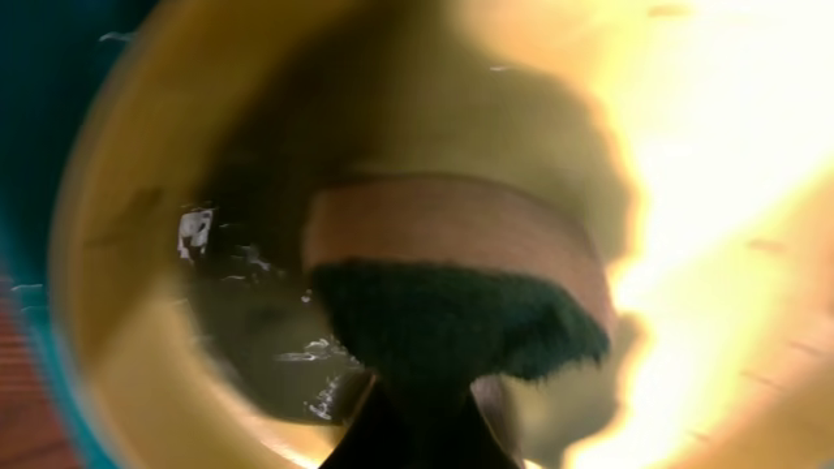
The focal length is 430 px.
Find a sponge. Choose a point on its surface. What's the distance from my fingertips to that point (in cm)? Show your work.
Where the fingertips would meet: at (414, 386), depth ≈ 9.5 cm
Sponge: at (455, 300), depth ≈ 7.8 cm
Forward = object depth - fingertip depth = 7.8 - 9.5 = -1.7 cm
Right of the fingertips ≈ 0.8 cm
Down from the fingertips ≈ -2.2 cm
Distance = √(forward² + right² + down²) = √((-1.7)² + 0.8² + (-2.2)²) = 2.9 cm
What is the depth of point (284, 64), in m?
0.067
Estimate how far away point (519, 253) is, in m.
0.081
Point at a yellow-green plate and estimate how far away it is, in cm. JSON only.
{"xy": [730, 155], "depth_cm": 8.0}
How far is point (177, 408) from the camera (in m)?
0.099
